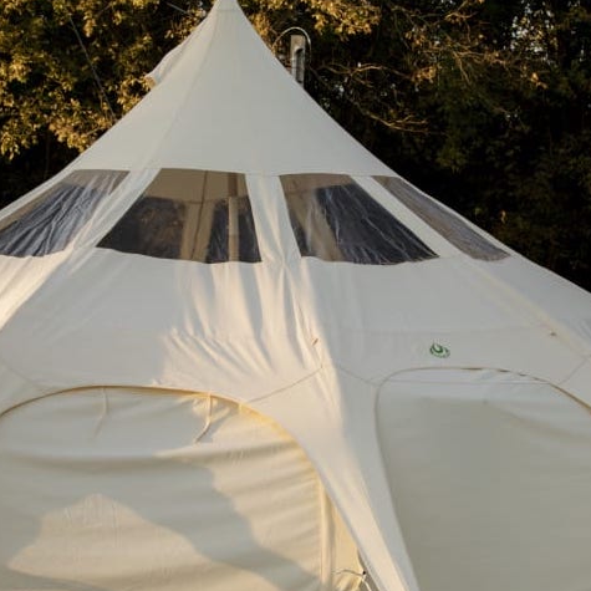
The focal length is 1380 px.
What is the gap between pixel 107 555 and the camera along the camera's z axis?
4998mm

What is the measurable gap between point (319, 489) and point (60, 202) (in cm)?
207

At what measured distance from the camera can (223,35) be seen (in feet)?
22.5

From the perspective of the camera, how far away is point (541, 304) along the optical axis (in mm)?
6072

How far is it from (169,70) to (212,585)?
9.91 ft

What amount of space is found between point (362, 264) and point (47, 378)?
150cm

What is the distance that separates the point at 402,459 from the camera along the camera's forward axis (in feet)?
17.1

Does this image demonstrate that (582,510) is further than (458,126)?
No

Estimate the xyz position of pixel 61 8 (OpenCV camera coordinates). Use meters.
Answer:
(-2.67, -3.28, 15.49)

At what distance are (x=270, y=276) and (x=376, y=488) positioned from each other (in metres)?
1.15

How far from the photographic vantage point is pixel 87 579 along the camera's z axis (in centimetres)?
499

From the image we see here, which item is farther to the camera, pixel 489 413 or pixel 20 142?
pixel 20 142

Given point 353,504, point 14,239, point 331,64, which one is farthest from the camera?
point 331,64

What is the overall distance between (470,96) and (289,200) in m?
9.40

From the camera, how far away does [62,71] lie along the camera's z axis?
50.8 feet

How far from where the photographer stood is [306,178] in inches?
244

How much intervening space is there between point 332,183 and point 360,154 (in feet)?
1.46

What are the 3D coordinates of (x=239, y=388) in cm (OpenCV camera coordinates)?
(-21, 35, 515)

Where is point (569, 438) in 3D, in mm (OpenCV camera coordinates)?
(1074, 559, 5543)

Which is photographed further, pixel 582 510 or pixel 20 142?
pixel 20 142

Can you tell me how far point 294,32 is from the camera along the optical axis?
933 centimetres

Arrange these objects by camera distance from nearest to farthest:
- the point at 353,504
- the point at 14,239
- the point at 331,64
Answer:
the point at 353,504, the point at 14,239, the point at 331,64

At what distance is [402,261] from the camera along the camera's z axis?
237 inches
